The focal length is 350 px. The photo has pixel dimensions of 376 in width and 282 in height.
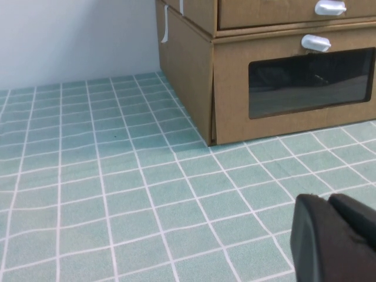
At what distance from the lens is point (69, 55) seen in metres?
0.692

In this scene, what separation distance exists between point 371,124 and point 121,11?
47.7cm

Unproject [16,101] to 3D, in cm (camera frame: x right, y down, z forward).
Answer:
(-29.6, -7.9, 63.4)

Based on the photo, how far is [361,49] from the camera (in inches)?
18.11

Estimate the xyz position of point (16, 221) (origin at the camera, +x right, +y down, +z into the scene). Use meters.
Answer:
(-0.170, 0.076, 0.364)

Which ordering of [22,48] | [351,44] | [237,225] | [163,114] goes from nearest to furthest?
[237,225], [351,44], [163,114], [22,48]

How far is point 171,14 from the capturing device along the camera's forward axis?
1.871 ft

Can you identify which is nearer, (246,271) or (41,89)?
(246,271)

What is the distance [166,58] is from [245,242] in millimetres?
424

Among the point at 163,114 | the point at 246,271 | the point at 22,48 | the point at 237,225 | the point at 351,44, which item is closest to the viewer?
the point at 246,271

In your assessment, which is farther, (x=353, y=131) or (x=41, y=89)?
(x=41, y=89)

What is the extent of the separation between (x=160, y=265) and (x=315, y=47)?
30.8 centimetres

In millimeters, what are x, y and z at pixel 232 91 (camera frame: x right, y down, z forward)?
(60, -67, 437)

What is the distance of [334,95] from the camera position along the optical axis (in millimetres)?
491

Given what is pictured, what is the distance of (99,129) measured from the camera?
533 mm

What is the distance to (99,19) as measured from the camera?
676mm

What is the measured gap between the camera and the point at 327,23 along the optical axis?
42.2cm

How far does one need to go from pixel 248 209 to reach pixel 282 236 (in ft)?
0.151

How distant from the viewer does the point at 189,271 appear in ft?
0.993

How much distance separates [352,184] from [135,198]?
24.1cm

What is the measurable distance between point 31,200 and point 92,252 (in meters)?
0.114

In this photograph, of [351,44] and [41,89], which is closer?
[351,44]

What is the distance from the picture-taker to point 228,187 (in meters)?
0.401
